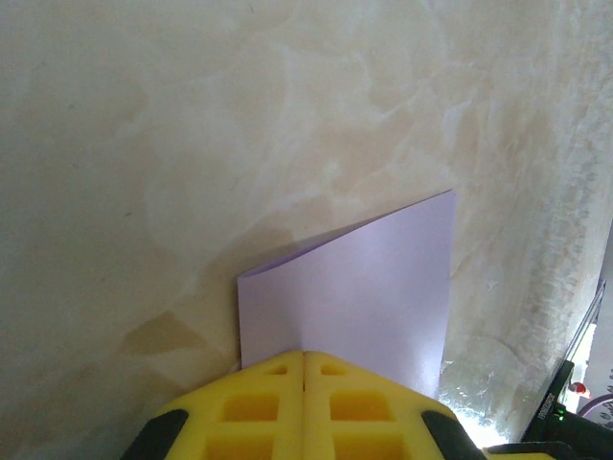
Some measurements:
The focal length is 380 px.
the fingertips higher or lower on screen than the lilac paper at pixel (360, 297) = lower
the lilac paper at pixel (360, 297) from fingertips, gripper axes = right by 2 cm, up by 1 cm, forward by 2 cm
